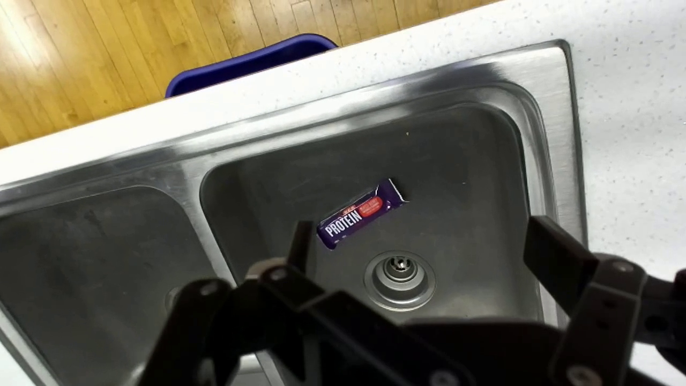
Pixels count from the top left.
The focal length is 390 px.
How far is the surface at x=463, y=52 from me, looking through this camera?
It's 351 millimetres away.
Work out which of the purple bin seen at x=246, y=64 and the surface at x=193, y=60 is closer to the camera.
The purple bin seen at x=246, y=64, I think.
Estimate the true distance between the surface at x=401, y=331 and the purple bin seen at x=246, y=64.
About 753 millimetres, straight-line.
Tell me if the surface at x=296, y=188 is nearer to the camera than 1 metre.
yes
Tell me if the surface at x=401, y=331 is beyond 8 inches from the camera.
no
